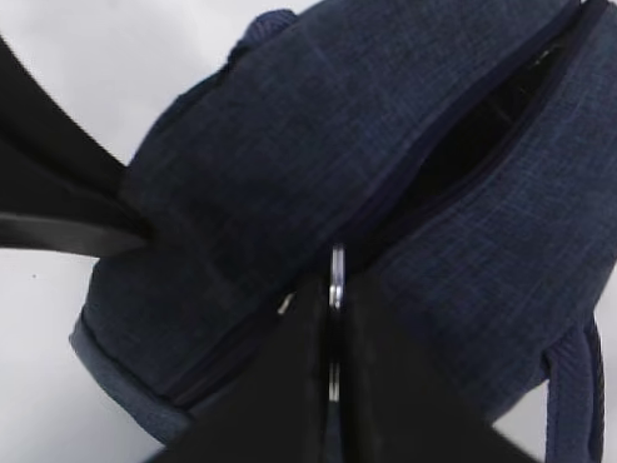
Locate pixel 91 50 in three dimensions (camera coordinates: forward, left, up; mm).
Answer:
(384, 134, 112)

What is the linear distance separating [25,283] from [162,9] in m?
0.21

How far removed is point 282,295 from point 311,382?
53mm

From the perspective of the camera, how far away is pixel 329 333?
10.6 cm

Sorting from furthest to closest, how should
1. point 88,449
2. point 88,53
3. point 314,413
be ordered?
1. point 88,53
2. point 88,449
3. point 314,413

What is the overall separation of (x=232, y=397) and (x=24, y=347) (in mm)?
255

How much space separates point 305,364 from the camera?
0.09 meters

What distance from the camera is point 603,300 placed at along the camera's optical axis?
388 mm

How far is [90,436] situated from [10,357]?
0.173 ft

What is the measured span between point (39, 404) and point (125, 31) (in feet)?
0.76

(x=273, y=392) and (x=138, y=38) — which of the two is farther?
(x=138, y=38)

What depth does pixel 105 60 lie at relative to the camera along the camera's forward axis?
1.255 ft

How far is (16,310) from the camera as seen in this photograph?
12.12 inches

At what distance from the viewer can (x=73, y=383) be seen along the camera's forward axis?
0.30 metres

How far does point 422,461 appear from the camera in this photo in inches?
2.56

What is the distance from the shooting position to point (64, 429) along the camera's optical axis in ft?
0.94

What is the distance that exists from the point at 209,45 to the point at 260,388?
364mm

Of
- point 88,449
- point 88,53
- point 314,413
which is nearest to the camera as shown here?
point 314,413

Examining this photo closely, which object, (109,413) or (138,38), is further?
(138,38)

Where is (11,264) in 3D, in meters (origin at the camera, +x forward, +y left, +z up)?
(0.318, 0.147, -0.016)

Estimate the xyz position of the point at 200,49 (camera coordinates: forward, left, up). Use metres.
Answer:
(0.405, 0.071, 0.121)

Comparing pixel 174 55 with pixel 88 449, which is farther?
pixel 174 55

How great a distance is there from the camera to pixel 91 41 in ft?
1.27
